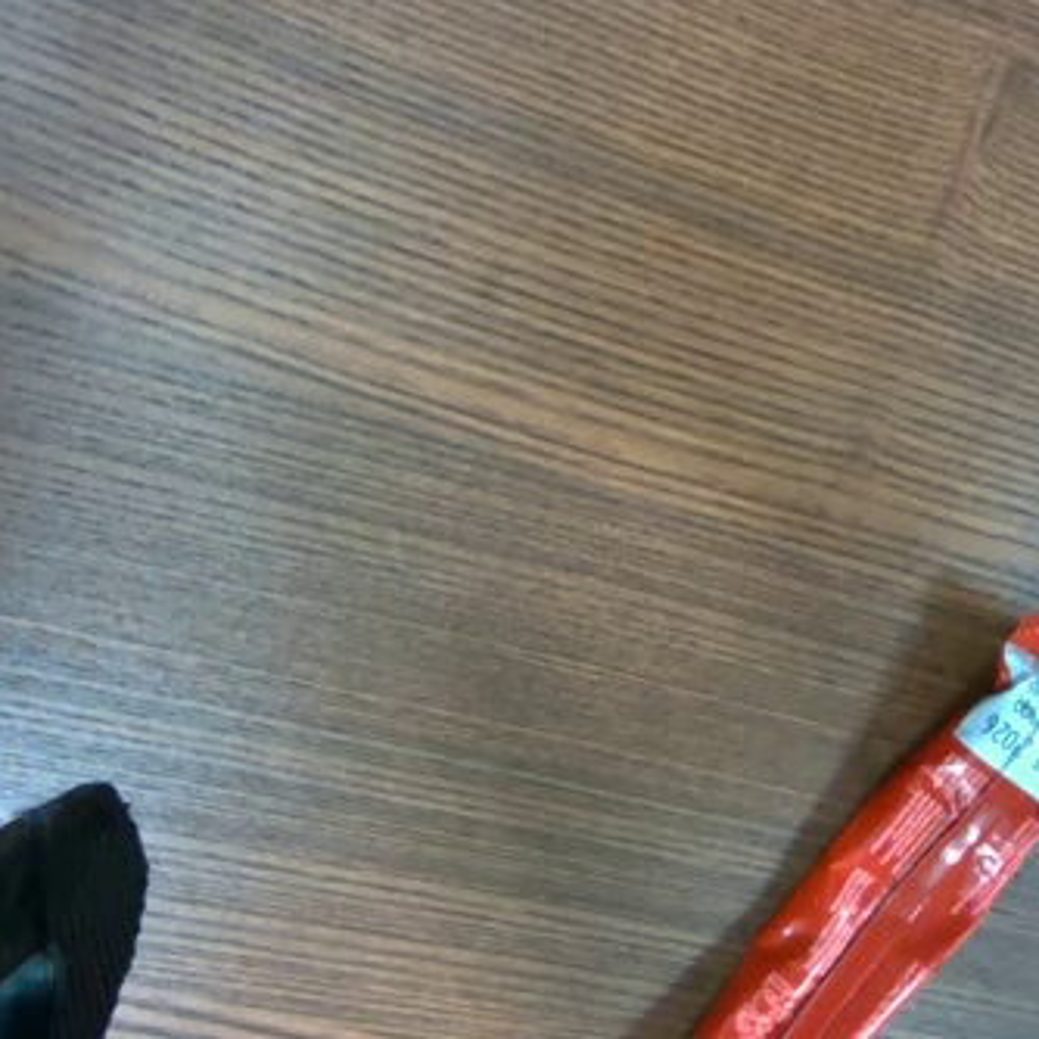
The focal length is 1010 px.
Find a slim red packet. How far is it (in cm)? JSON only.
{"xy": [897, 897], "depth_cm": 19.8}
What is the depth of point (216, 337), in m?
0.176
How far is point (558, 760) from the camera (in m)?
0.196
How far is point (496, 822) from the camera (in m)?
0.195
